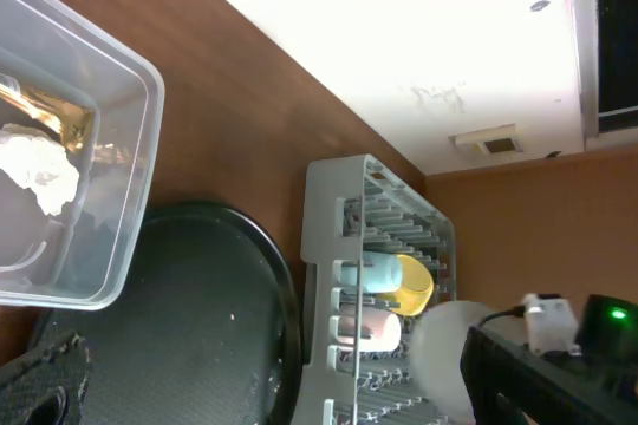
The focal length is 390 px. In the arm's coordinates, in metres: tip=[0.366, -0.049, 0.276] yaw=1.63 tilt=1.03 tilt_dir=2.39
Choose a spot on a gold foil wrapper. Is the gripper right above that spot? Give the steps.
Gold foil wrapper: at (66, 117)
Going straight down, the gripper lands at: (14, 307)
Gap right in the image ~ 0.039 m
Gap up in the image ~ 0.147 m
Image right, in the arm's axes = (cos(yaw), sin(yaw)) = (cos(1.63), sin(1.63)) = (-0.059, 0.998)
Image up, in the arm's axes = (-sin(yaw), cos(yaw)) = (-0.998, -0.059)
Move = gap right * image right + gap up * image up = 0.039 * (-0.059, 0.998) + 0.147 * (-0.998, -0.059) = (-0.149, 0.030) m
Target = tip + move = (0.366, -0.049) + (-0.149, 0.030) = (0.217, -0.019) m
Distance to move = sqrt((-0.149)**2 + 0.030**2) = 0.152 m
Lined up (within 0.02 m)? 0.152 >= 0.02, so no
